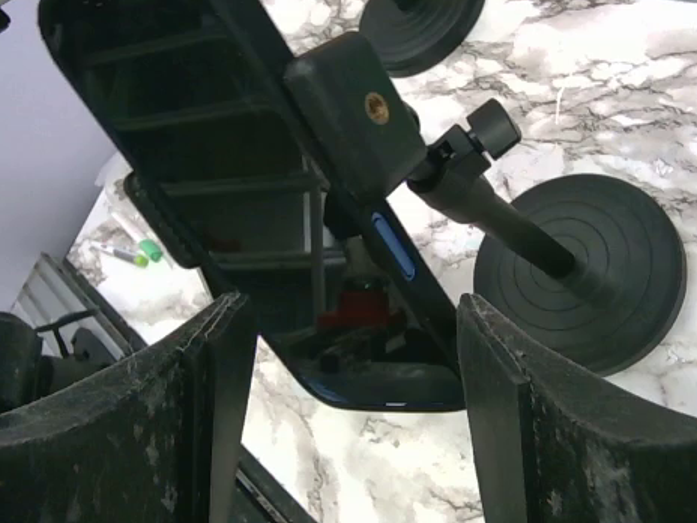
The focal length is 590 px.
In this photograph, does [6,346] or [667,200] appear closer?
[667,200]

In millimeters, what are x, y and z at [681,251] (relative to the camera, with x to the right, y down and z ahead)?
(160, -5, 275)

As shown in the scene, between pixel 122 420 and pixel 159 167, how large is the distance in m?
0.11

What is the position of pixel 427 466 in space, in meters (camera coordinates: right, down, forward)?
(0.045, 0.116, 0.339)

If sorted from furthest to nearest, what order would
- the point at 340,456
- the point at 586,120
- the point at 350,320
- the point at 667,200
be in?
the point at 340,456, the point at 586,120, the point at 667,200, the point at 350,320

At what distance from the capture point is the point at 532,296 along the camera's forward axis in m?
0.31

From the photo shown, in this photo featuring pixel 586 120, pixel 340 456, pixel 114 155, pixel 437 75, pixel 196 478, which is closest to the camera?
pixel 196 478

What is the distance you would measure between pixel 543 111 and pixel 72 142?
1.980ft

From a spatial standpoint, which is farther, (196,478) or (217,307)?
(217,307)

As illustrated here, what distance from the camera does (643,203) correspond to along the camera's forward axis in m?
0.29

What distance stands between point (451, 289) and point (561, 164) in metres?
0.10

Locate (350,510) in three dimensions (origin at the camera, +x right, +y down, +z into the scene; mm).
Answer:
(2, 150, 363)

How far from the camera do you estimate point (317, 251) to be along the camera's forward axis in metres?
0.15

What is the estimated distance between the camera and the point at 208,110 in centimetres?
14.4

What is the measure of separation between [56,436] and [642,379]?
27.8 cm

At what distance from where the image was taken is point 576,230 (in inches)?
12.13

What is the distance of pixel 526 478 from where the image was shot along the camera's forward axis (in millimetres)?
78

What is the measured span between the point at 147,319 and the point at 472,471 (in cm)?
36.5

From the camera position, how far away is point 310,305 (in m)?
0.17

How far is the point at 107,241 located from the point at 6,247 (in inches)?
6.41

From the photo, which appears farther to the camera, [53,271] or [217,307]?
[53,271]

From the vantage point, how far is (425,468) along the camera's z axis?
0.34 meters

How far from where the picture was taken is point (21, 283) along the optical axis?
767mm
